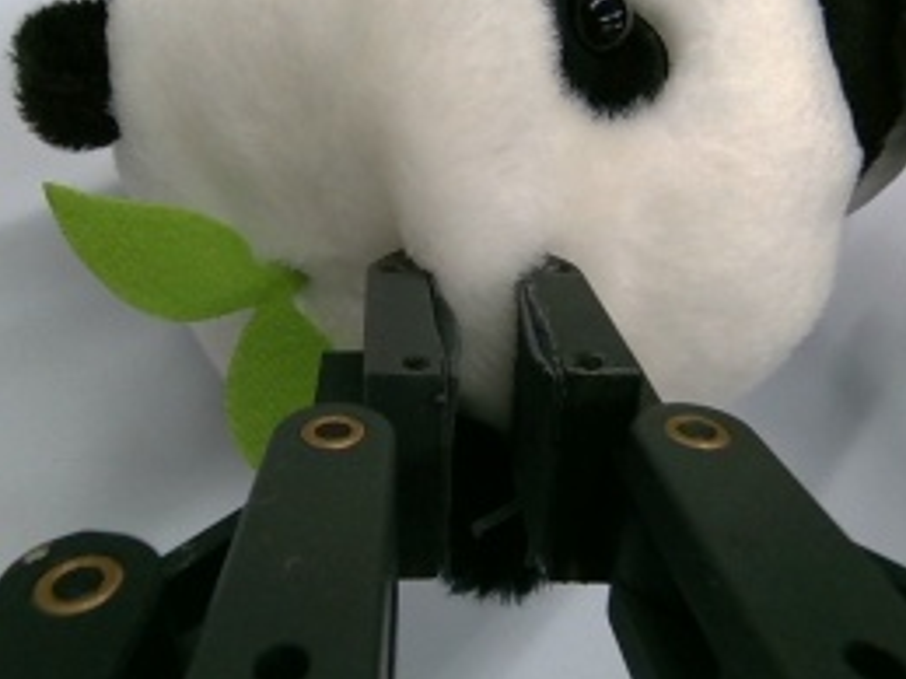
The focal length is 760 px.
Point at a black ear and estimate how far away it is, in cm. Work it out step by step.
Pixel: (64, 71)
Edge pixels: (57, 3), (69, 149)
Size in the image = √((69 − 57)² + (149 − 3)²) = 146 px
Real size ≈ 2.6 cm
Depth = focal length × real size ÷ size in the image = 760 × 2.6 ÷ 146 = 13.5 cm
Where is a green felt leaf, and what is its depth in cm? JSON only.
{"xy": [176, 260], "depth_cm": 12.5}
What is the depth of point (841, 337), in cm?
27.0
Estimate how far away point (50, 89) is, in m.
0.12
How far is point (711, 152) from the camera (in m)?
0.12
